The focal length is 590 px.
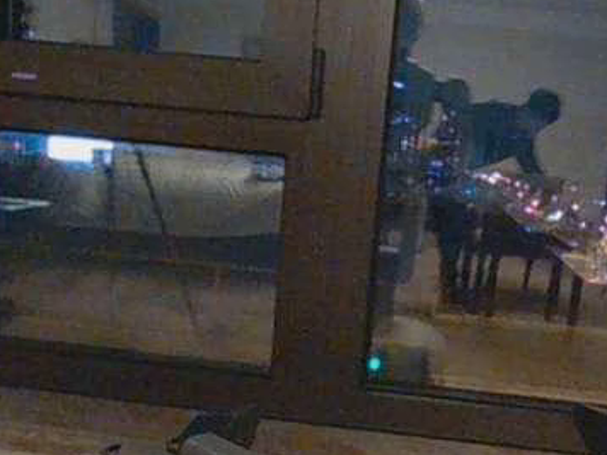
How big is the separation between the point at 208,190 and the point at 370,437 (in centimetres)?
37.3

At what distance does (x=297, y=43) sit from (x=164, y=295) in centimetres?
36.6

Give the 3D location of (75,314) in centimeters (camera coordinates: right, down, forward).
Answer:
(-29.7, 11.6, 83.1)

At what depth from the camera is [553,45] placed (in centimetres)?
67.1

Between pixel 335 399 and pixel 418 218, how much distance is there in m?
0.25

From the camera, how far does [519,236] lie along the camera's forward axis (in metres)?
0.70

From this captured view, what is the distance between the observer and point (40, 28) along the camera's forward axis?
79.3 centimetres

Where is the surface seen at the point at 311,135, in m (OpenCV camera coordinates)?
(0.012, -0.111, 0.720)

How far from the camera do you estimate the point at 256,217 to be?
764 mm

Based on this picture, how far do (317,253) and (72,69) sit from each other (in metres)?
0.37

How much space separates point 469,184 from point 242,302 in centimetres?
32.7

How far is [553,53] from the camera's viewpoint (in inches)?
26.48

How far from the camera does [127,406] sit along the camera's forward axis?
2.630 ft

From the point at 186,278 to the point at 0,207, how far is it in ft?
0.87

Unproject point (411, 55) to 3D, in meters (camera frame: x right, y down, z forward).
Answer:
(0.133, -0.210, 0.708)

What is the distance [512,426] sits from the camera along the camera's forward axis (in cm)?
69.8

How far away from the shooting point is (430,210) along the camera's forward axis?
0.72m

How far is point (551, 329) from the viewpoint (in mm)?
707
